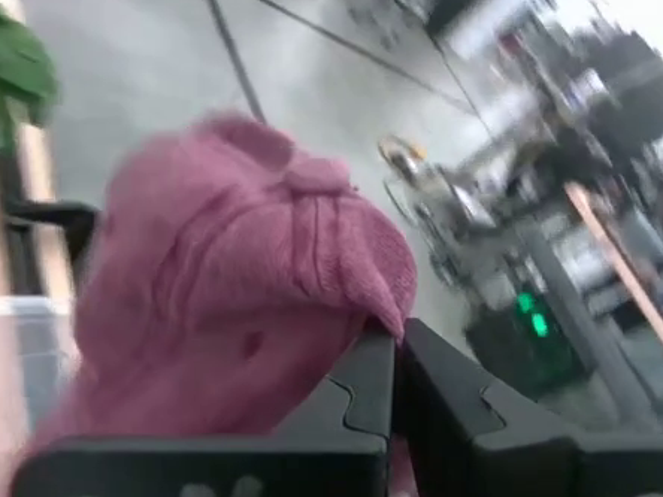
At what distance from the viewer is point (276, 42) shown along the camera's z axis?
2959 millimetres

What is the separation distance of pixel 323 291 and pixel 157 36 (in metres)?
2.48

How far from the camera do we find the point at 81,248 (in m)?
0.46

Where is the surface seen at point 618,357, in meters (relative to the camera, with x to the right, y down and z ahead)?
(1.456, 0.552, 2.387)

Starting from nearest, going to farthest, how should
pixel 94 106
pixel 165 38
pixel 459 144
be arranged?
pixel 94 106 < pixel 165 38 < pixel 459 144

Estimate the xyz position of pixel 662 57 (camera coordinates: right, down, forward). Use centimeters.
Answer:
(183.8, -106.2, 260.7)

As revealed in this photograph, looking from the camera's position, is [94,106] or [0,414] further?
[94,106]

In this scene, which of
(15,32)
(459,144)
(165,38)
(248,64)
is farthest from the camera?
(459,144)

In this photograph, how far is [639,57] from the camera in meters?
2.67

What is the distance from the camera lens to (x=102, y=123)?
179.1cm

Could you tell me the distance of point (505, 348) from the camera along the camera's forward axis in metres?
2.57

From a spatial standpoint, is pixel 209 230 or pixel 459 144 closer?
pixel 209 230

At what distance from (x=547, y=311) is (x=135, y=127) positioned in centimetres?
212.5

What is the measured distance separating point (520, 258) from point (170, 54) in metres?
2.15

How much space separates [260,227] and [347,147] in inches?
110.77

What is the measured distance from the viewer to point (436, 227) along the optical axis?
10.114 feet

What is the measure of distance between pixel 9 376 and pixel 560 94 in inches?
126.37

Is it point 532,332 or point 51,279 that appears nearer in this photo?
point 51,279

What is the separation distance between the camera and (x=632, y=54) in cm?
269.6

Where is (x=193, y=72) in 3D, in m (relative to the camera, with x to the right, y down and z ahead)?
(-0.643, -0.823, 2.287)

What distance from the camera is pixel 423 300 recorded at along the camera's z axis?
8.394ft

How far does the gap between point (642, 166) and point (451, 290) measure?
1.33 meters

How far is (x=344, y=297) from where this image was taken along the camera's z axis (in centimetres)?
10.3
